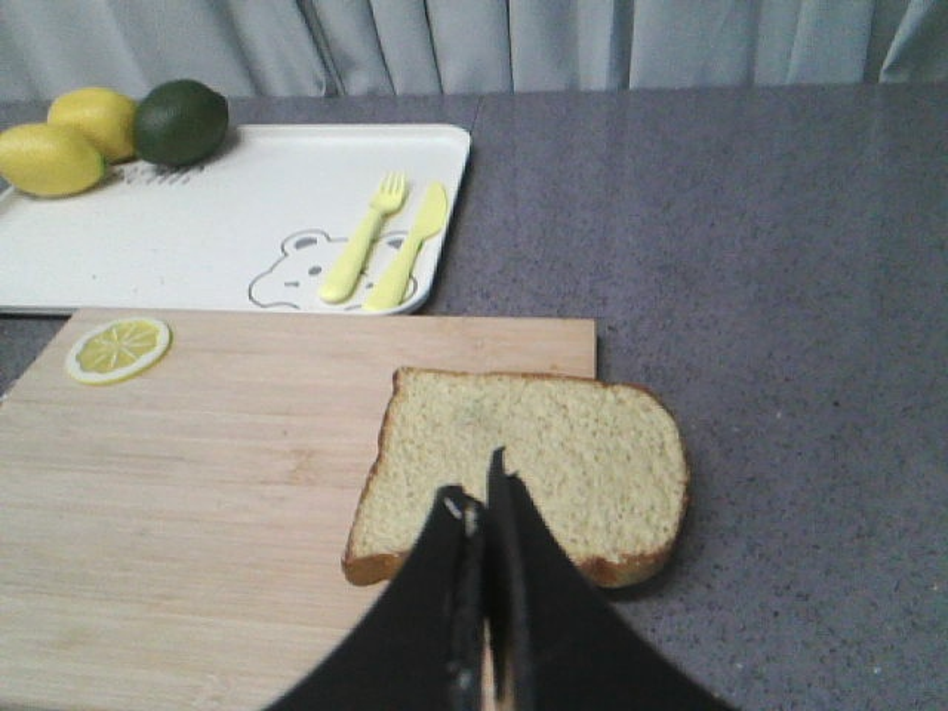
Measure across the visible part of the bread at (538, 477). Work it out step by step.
Physical size ≈ 14.1 cm
Edges: (368, 476), (688, 478)
Apparent size = √((688 - 368)² + (478 - 476)²) = 320 px
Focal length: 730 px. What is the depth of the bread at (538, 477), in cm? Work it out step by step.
Depth = focal length × physical size / apparent size = 730 × 14.1 / 320 = 32.2 cm
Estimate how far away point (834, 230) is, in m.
0.502
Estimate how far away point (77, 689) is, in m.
0.287
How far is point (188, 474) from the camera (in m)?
0.362
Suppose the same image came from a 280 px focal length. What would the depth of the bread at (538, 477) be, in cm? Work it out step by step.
Depth = focal length × physical size / apparent size = 280 × 14.1 / 320 = 12.3 cm
